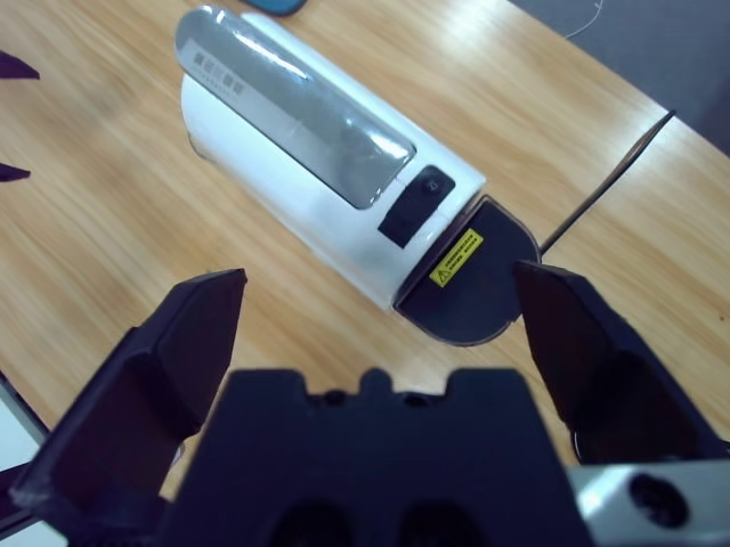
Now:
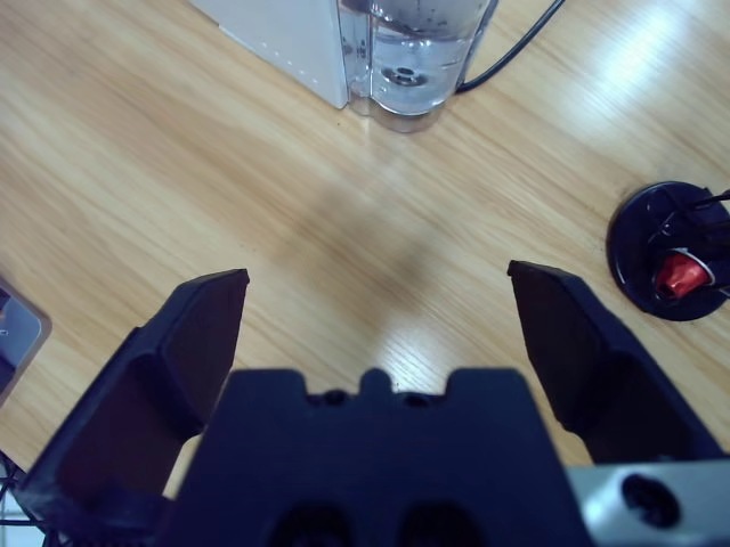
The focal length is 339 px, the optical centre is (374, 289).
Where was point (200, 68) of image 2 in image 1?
[296, 278]
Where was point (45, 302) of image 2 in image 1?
hidden
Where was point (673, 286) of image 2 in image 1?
hidden
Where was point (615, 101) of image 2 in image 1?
hidden
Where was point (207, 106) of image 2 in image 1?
[299, 305]
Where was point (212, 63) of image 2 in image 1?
[305, 275]
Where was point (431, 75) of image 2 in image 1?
hidden
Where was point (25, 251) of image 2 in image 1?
hidden
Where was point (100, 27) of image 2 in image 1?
[229, 240]
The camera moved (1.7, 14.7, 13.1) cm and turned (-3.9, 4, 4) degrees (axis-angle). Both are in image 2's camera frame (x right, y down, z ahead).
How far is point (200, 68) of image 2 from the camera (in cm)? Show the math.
Same point in image 1: (296, 278)
Lens distortion: small
Without the rotation = (296, 278) rotated by (3.9, -4, -4) degrees = (269, 261)
Shift in y = 261 - 68 = 193 px
Pixels from centre = 261 - 289 = -28 px
Depth = (focal length * move down - pixels from centre * move ahead) / shift = (339 * 14.7 - (-28) * 13.1) / 193 = (4983.3 - (-366.8)) / 193 = 5350.1 / 193 = 27.7 cm
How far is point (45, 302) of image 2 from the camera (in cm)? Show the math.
Same point in image 1: hidden, so can't triangulate
Depth by eye: about 26.1 cm
